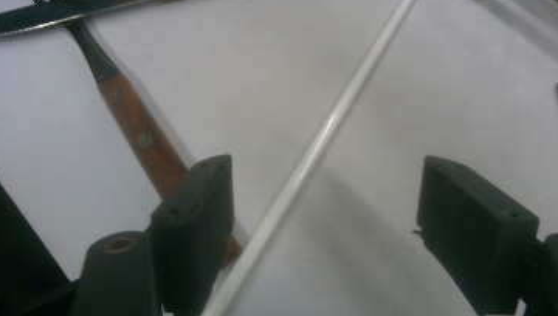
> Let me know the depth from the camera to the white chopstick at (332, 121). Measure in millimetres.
about 150 millimetres
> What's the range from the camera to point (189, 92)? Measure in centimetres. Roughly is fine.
about 16 centimetres
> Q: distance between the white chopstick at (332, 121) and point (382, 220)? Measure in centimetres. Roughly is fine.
about 5 centimetres
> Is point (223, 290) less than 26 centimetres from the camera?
yep
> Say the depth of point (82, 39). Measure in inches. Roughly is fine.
about 7 inches
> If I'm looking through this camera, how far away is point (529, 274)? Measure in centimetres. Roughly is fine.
about 6 centimetres
